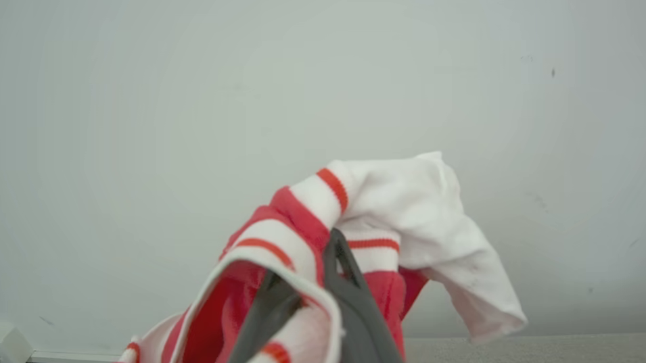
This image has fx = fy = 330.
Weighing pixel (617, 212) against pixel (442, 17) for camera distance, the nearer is pixel (442, 17).
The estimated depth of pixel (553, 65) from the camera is 35.3 cm.
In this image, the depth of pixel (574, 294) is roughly 49.6 cm.
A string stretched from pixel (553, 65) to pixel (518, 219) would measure 19.3 cm.
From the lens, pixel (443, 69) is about 36.8 cm away.
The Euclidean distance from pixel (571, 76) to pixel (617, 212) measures 19.9 cm.
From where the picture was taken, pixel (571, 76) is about 35.6 cm away.
